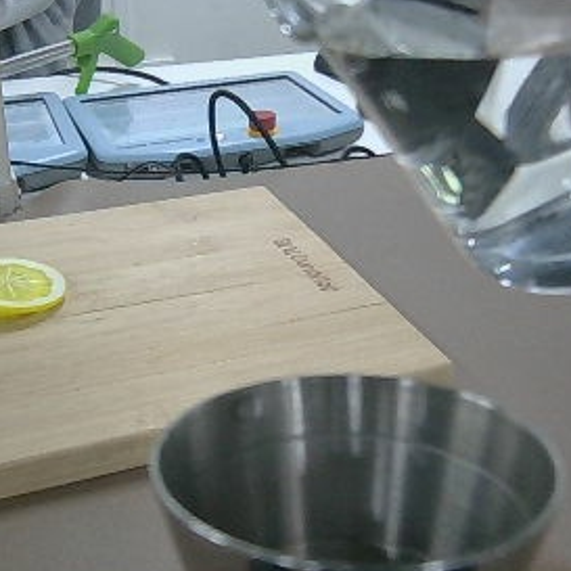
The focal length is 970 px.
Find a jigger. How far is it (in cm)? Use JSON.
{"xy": [358, 519], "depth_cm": 20.3}
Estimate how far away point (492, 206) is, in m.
0.139
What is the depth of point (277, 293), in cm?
51.1
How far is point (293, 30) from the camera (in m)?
0.133
